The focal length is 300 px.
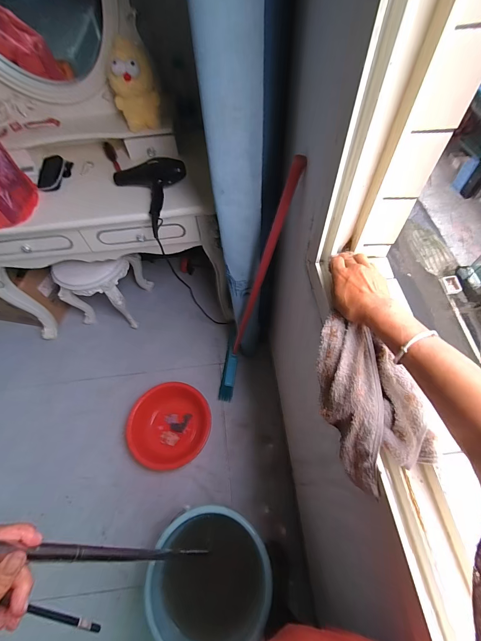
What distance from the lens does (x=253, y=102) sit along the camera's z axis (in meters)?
0.532

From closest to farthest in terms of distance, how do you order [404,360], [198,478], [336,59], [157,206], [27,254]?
[404,360] < [336,59] < [157,206] < [27,254] < [198,478]

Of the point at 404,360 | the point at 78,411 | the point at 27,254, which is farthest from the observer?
the point at 78,411

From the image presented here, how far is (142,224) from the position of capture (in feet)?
3.280

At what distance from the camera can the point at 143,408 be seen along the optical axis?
49.96 inches

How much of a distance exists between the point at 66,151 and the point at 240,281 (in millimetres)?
837

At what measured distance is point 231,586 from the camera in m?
0.927

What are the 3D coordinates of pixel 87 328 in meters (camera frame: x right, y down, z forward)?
(-0.796, 0.043, 1.544)

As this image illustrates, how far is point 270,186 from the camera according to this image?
71.0cm

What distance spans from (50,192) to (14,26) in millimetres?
708

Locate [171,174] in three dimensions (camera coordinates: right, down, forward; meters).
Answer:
(-0.222, -0.472, 0.961)

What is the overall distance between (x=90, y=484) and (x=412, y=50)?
5.107ft

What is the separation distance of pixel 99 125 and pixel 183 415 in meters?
1.202

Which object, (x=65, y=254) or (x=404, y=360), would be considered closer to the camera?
(x=404, y=360)

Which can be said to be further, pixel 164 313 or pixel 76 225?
pixel 164 313

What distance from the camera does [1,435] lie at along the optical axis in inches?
56.28

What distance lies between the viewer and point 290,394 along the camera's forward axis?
1140 mm

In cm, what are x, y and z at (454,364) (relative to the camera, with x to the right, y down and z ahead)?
(23.6, 4.8, 32.7)

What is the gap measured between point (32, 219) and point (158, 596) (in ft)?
3.835

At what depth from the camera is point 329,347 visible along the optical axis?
454 millimetres

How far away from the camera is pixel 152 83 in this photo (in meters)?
0.937

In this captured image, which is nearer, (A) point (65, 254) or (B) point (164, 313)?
(A) point (65, 254)

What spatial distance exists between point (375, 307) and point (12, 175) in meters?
1.121
